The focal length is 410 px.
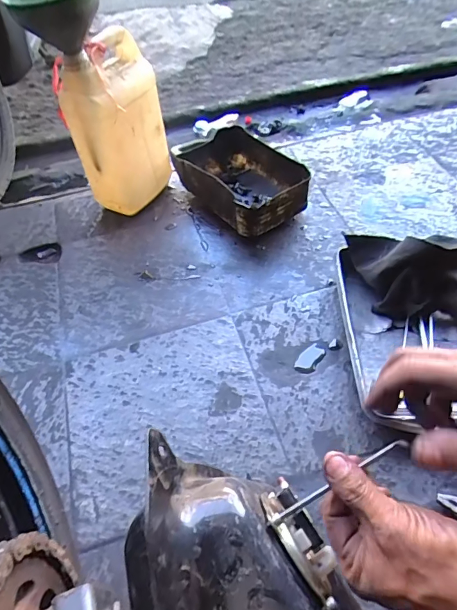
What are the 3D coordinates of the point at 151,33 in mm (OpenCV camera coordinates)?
(-324, -1149, 1738)

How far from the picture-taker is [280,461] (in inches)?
22.67

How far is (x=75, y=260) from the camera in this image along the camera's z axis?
2.763 feet

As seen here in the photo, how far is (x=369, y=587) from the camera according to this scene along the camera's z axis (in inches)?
10.43

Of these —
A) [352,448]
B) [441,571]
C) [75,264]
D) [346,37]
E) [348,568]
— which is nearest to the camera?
[441,571]

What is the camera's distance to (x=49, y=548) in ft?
0.834

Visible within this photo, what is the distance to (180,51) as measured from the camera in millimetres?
1601

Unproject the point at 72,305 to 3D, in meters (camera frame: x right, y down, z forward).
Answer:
(-0.293, 0.001, 0.772)

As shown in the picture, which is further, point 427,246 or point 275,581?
point 427,246

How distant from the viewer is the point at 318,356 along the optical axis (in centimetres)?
67.2

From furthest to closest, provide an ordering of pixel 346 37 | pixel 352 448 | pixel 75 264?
pixel 346 37 → pixel 75 264 → pixel 352 448

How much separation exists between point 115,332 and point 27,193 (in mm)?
601

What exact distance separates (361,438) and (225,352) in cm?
24.6

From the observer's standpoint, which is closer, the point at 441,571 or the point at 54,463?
the point at 441,571

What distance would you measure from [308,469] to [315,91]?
4.033ft

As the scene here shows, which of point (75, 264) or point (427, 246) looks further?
point (75, 264)

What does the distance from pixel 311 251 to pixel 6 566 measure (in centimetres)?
71.1

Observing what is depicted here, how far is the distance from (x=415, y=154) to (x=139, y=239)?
68.4 centimetres

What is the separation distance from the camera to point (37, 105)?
4.469 feet

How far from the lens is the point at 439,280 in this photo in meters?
0.650

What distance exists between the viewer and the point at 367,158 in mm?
986

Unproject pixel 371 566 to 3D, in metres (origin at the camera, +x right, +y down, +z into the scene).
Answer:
(0.093, 0.170, 0.267)

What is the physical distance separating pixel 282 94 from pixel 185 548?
1347mm
